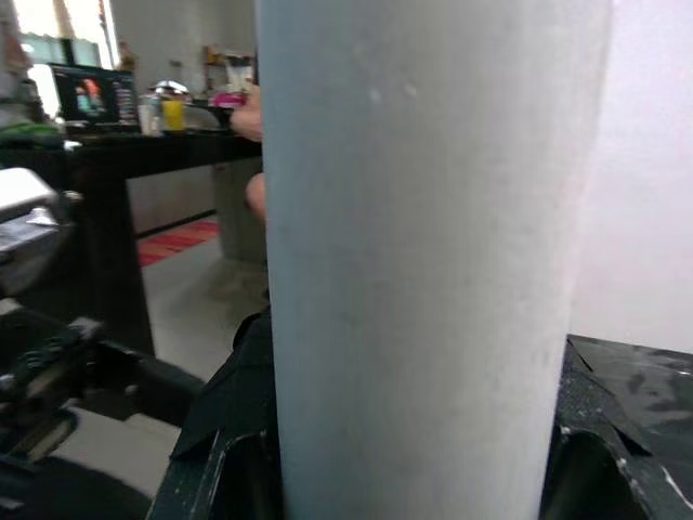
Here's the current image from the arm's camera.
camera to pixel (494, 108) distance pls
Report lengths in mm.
47
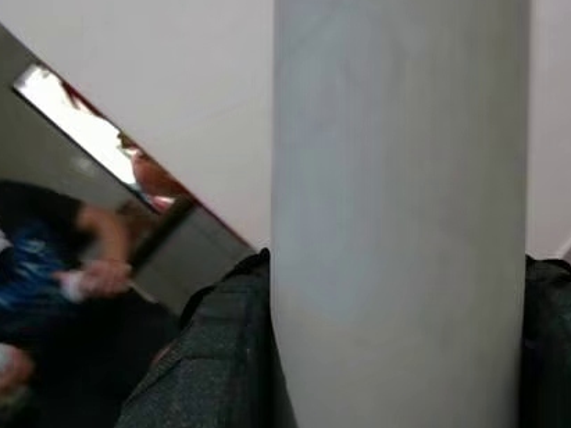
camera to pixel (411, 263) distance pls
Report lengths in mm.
70
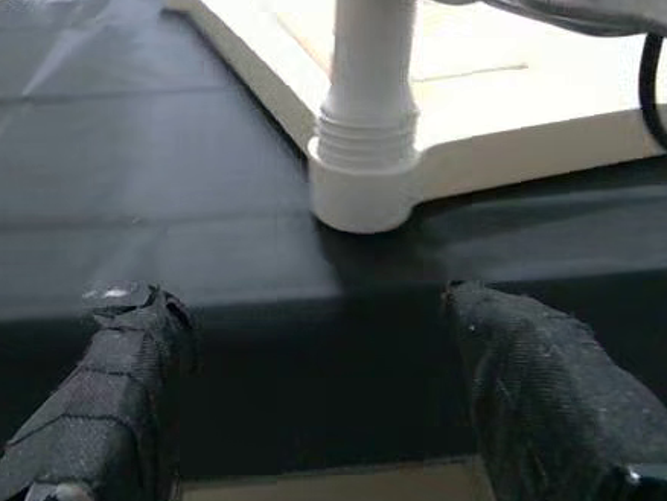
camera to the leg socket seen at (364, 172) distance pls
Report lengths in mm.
249
